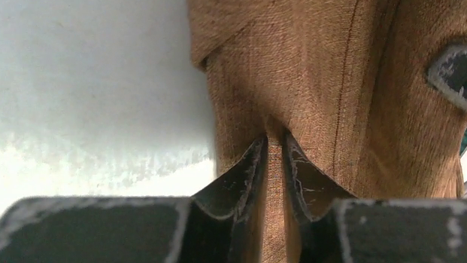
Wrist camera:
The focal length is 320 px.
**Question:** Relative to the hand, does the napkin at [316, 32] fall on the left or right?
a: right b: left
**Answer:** a

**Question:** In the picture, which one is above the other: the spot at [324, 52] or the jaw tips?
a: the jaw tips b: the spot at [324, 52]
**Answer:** b

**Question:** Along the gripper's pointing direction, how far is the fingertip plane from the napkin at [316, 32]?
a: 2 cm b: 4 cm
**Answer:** a

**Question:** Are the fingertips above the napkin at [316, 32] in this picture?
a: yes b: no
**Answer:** b

